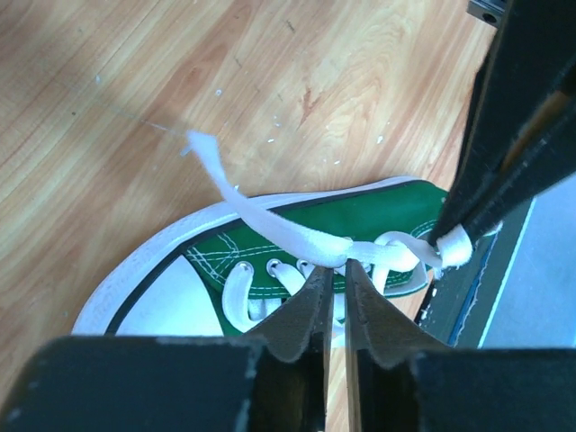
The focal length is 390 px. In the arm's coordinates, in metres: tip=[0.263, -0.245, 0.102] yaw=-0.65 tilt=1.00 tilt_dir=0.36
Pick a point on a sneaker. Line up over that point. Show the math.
Sneaker: at (228, 261)
Spot straight below the gripper: (259, 244)
Gap right in the image: about -0.018 m
Gap up in the image: about -0.006 m
Image right, in the arm's axes = (cos(yaw), sin(yaw)) = (cos(-0.65), sin(-0.65)) = (0.796, -0.605)
Image up, in the arm's axes = (-sin(yaw), cos(yaw)) = (0.605, 0.796)
Move = gap right * image right + gap up * image up = -0.018 * (0.796, -0.605) + (-0.006) * (0.605, 0.796) = (-0.018, 0.006) m
New position = tip + move = (0.263, -0.245) + (-0.018, 0.006) = (0.245, -0.239) m
Distance to move = sqrt((-0.018)^2 + 0.006^2) = 0.019 m
Lined up already (within 0.02 m)? 0.019 < 0.02, so yes
